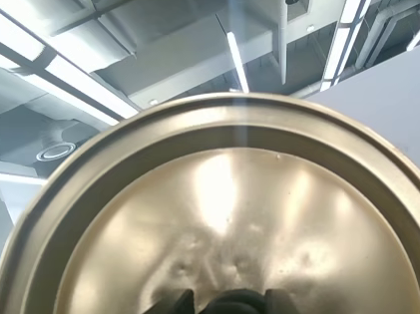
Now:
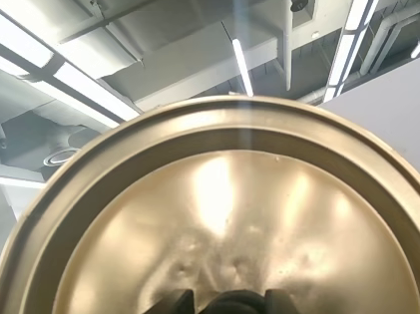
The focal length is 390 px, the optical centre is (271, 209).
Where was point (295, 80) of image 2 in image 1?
[290, 74]
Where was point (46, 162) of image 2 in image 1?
[39, 158]
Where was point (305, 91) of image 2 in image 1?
[300, 85]
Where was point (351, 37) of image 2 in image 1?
[346, 30]
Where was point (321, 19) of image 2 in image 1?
[316, 12]
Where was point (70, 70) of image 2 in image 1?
[62, 63]
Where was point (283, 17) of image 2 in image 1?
[278, 10]
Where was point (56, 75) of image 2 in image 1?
[48, 68]
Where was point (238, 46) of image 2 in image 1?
[233, 39]
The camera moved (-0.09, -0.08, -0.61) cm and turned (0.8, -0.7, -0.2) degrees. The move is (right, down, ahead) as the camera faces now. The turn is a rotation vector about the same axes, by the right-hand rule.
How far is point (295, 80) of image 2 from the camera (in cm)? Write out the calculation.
Match in image 1: (290, 74)
Lens distortion: small
Without the rotation = (290, 74) rotated by (-0.8, 0.7, 0.2) degrees = (295, 80)
Disparity in x = 295 - 295 = 0 px, too small to triangulate
Estimated depth: about 388.4 cm
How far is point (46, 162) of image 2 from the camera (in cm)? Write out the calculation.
Match in image 1: (39, 158)
Lens distortion: small
Without the rotation = (39, 158) rotated by (-0.8, 0.7, 0.2) degrees = (46, 163)
Disparity in y = 163 - 162 = 1 px, too small to triangulate
Estimated depth: about 311.9 cm
